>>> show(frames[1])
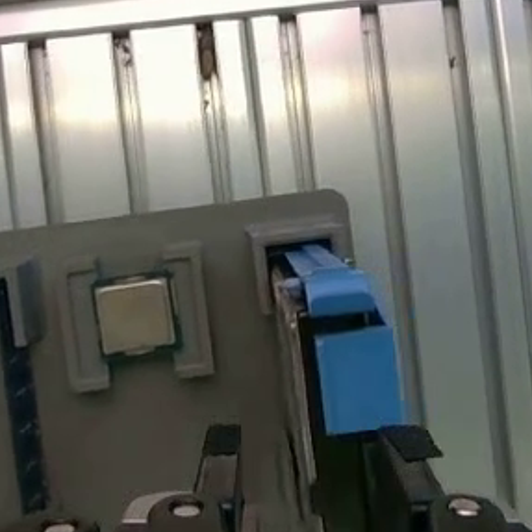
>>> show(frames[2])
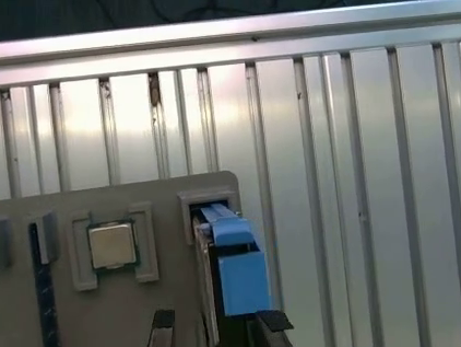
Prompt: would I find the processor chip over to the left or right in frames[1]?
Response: left

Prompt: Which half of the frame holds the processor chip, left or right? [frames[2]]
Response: left

